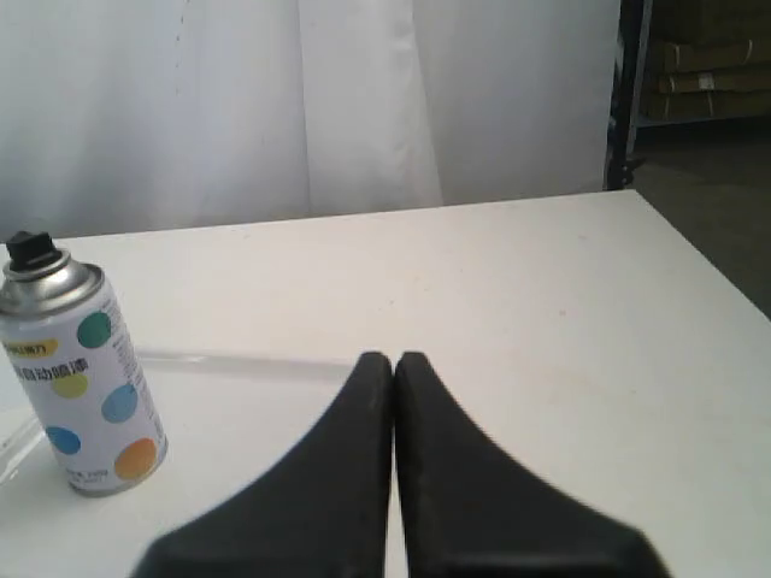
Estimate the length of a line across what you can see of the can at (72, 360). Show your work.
Physical size ~ 16.3 cm
Opposite edges: (26, 232), (120, 490)
Apparent size = sqrt((120 - 26)**2 + (490 - 232)**2) = 275 px
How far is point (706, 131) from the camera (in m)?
3.548
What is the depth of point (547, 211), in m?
0.701
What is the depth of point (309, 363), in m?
0.453
